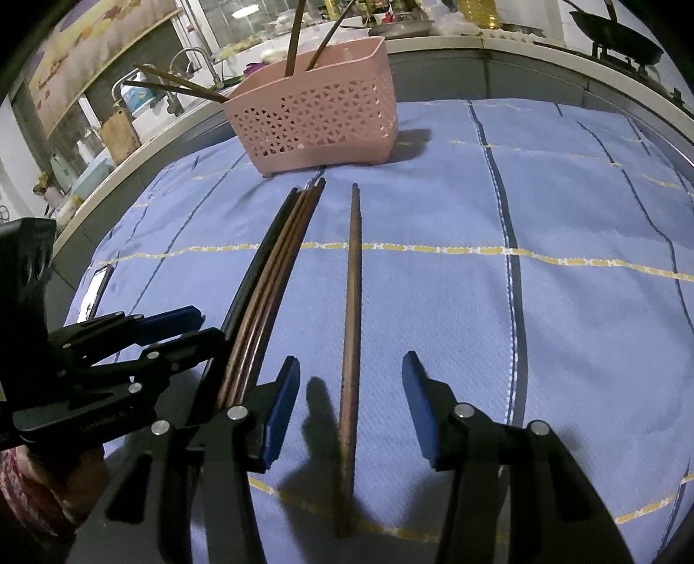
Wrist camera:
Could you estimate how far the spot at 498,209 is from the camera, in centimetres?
15.7
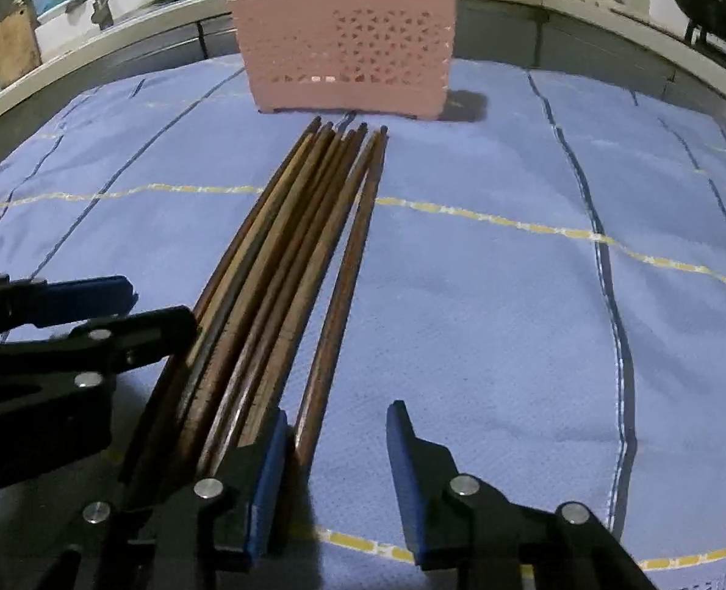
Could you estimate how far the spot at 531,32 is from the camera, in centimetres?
66.7
